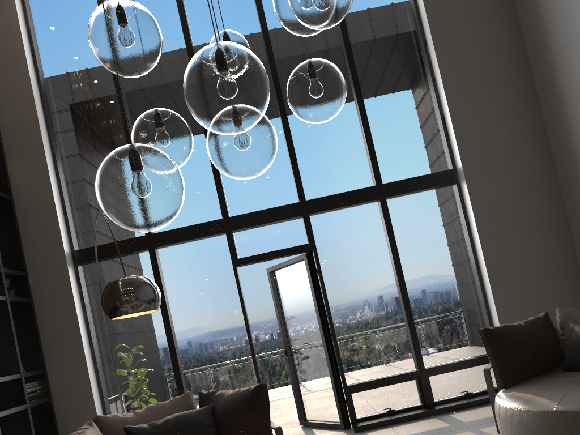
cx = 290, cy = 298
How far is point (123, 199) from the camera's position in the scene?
1.26 metres

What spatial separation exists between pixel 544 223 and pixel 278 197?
2826 mm

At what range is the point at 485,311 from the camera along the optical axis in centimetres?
537

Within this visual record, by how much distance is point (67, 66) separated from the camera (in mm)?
5567

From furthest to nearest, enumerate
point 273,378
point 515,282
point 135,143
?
point 273,378
point 515,282
point 135,143

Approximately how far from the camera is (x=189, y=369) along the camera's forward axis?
541cm

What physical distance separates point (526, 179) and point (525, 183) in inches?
1.7

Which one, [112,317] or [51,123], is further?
[51,123]

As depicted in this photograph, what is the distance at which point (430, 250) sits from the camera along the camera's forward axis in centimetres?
547

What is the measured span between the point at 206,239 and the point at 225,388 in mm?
1649

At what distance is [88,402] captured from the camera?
5.13 metres

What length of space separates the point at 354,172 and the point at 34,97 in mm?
3532

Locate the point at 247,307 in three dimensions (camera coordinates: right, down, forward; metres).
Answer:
(-1.98, 0.42, 22.96)

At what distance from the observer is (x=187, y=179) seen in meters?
5.51

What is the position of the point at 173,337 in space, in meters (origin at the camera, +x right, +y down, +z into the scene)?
(-1.26, 0.43, 5.33)

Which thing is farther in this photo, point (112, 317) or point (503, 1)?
point (503, 1)

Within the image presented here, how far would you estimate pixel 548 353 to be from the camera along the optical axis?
403cm

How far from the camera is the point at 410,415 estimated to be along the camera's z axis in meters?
5.15

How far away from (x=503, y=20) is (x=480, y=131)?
48.4 inches

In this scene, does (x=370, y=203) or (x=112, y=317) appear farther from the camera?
(x=370, y=203)

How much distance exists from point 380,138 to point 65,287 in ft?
12.4

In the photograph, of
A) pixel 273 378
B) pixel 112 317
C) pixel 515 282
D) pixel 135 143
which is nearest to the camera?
pixel 135 143

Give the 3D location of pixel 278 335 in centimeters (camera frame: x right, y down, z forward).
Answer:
(-51, 169, 2274)
